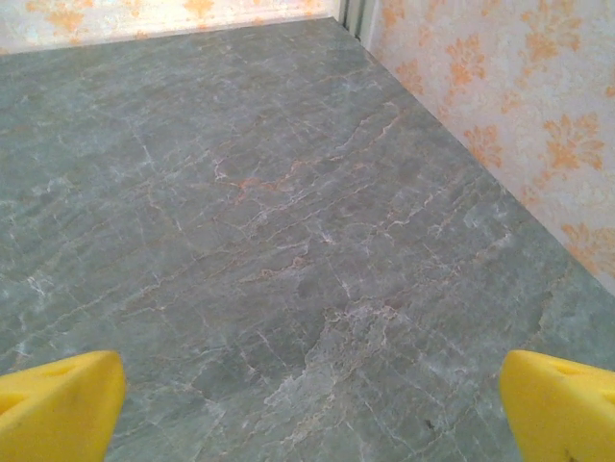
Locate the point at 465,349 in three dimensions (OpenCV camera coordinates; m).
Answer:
(0.093, 0.074, 0.226)

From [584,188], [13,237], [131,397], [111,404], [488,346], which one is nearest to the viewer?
[111,404]

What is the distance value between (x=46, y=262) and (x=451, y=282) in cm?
26.7

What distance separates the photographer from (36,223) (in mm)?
258

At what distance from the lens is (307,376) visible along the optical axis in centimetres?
20.9

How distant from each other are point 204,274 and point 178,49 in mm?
299

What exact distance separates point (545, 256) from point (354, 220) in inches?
5.64

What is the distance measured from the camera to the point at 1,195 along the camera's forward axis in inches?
10.67

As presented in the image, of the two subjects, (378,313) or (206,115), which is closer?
(378,313)

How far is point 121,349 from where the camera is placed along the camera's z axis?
21.0 cm

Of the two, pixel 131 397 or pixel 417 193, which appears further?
pixel 417 193

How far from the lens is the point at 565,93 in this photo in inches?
11.87

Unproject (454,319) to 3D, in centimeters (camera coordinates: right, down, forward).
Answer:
(9.1, 5.8, 23.8)

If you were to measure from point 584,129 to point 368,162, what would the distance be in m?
0.171

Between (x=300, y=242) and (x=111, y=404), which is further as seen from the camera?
(x=300, y=242)

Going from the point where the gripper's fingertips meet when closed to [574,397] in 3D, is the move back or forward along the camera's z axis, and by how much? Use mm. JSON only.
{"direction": "back", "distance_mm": 24}

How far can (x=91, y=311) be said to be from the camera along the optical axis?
0.223 meters

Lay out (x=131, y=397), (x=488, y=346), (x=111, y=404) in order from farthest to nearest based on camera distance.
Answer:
(x=488, y=346) > (x=131, y=397) > (x=111, y=404)

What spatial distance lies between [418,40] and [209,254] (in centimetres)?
35.6

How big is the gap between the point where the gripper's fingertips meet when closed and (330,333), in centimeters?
13.6

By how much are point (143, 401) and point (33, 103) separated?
30.0cm

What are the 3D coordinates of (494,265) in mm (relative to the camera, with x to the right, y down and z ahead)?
(130, 27, 267)

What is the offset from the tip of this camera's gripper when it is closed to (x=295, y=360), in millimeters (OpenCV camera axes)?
(-9, 40, 121)

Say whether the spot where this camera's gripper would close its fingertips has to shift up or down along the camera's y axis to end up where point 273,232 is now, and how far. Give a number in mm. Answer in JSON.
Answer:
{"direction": "up", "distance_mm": 32}

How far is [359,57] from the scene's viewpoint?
0.438 m

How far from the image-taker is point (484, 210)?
0.982 feet

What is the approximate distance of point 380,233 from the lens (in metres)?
0.277
